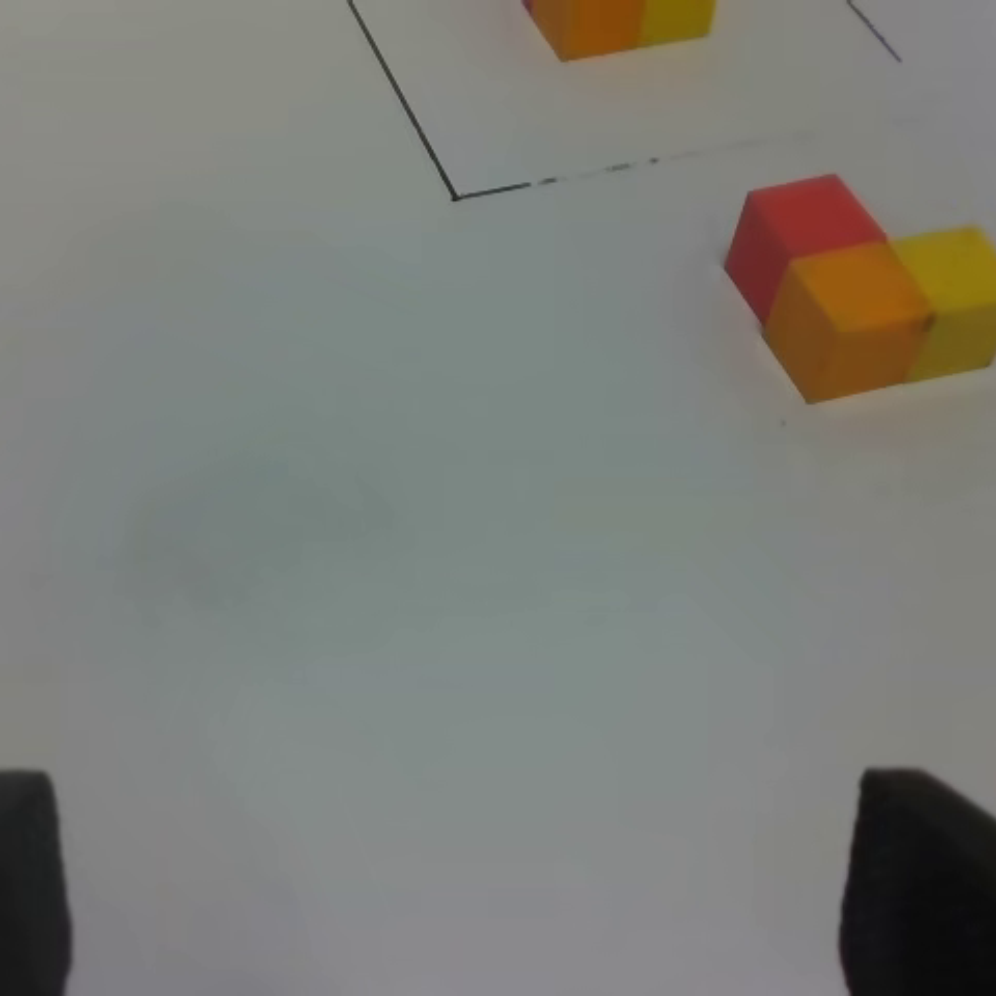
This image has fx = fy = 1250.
How much left-right adjustment before the fingers are lined up with the red block at (816, 216)?
(A) left by 0.144 metres
(B) right by 0.144 metres
B
sideways move needed to align with the yellow block at (976, 295)?
(A) right by 0.191 metres
(B) left by 0.191 metres
A
Lateral offset, tool tip to the cube at (851, 316)?
(A) left by 0.146 metres
(B) right by 0.146 metres
B
What is the forward (approach-axis) distance from the jaw tips to the red block at (816, 216)?
(A) 0.380 metres
(B) 0.735 metres
A
